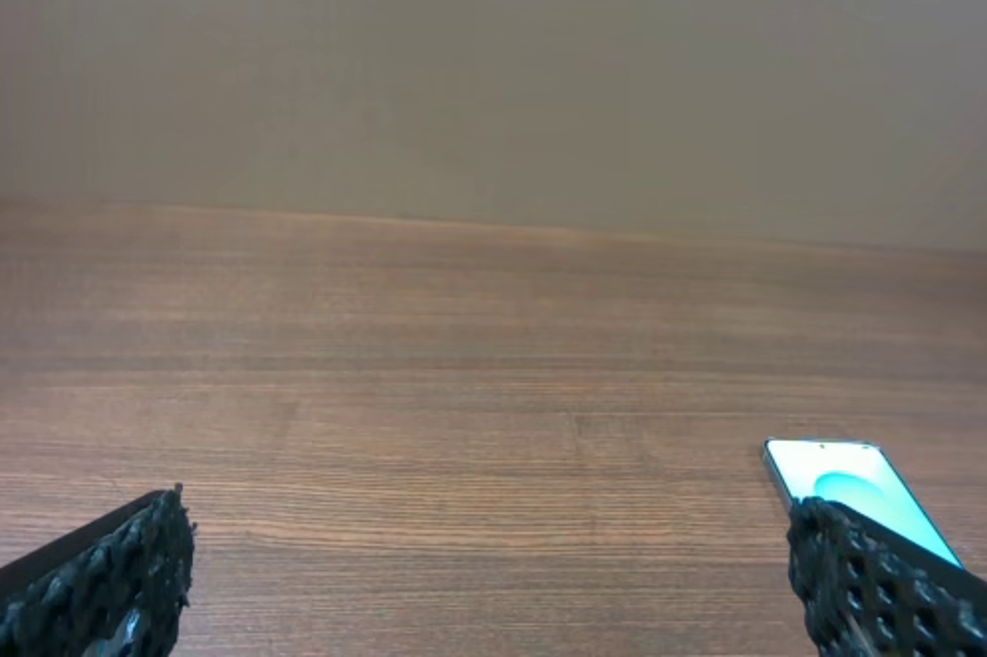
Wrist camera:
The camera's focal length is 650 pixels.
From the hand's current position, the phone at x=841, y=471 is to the right.
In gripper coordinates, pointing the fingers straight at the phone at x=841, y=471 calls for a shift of 19 cm to the right and 17 cm down.
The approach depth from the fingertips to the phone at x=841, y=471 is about 21 cm.
